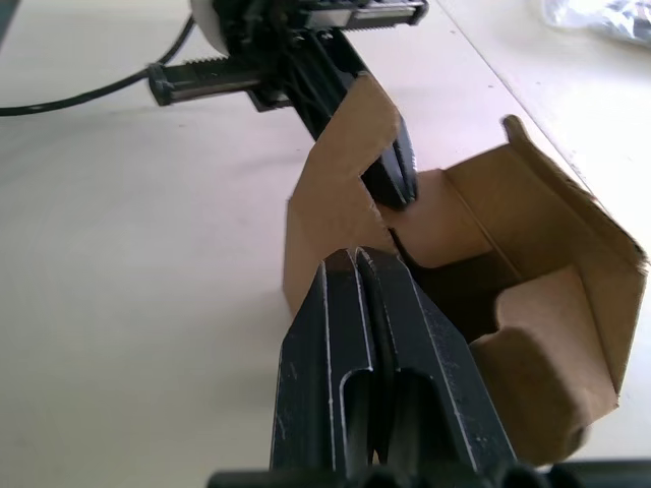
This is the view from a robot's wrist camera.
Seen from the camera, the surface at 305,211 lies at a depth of 129 millimetres.
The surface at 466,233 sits 138 millimetres from the camera.
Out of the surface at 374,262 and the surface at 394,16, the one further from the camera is the surface at 394,16.
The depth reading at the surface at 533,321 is 92 millimetres.
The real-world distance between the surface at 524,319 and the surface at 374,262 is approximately 39 millimetres.
